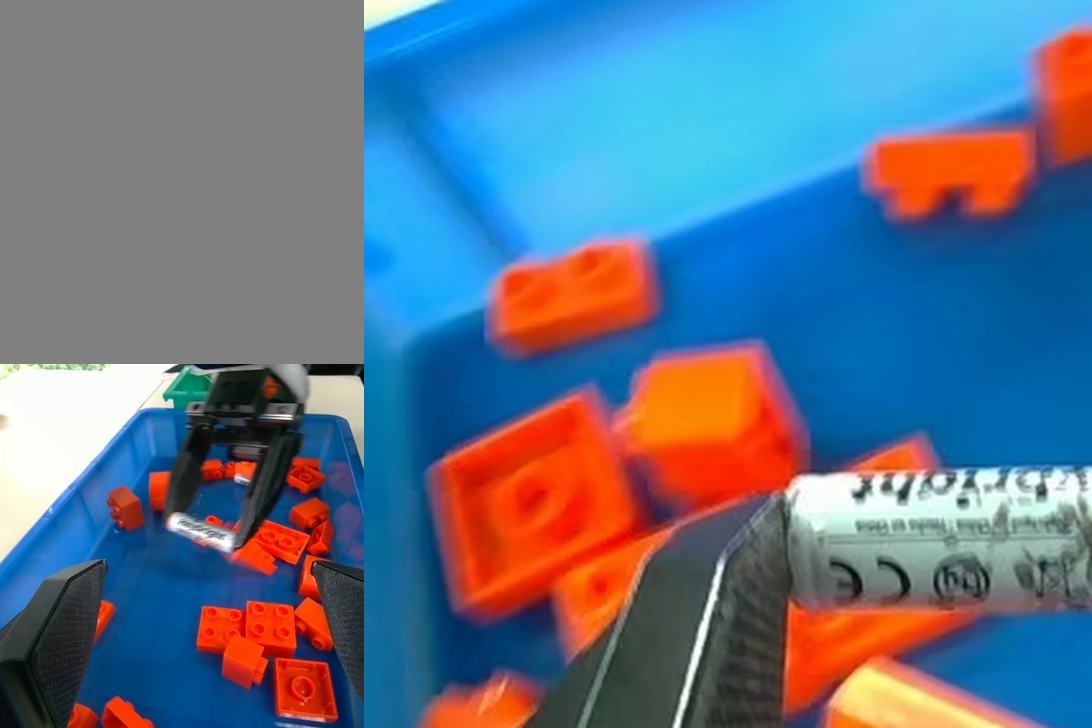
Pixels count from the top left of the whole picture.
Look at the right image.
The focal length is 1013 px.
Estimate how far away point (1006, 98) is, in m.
0.214
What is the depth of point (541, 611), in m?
0.177
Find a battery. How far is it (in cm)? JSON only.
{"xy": [1034, 548], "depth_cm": 9.5}
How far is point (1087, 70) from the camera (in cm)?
19.4
